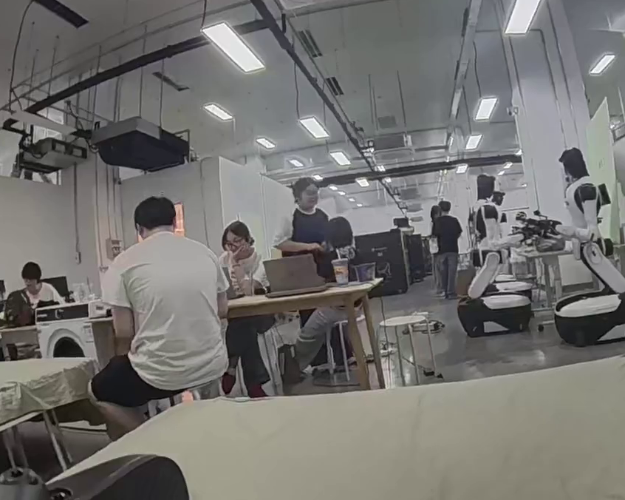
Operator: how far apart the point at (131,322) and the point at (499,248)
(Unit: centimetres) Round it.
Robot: Somewhere around 315 centimetres.
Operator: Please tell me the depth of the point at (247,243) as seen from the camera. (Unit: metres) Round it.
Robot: It's about 3.05 metres away.
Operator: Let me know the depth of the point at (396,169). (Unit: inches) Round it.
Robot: About 325 inches.
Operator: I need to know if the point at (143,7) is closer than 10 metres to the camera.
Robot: Yes.
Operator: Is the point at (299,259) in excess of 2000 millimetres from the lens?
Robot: Yes.
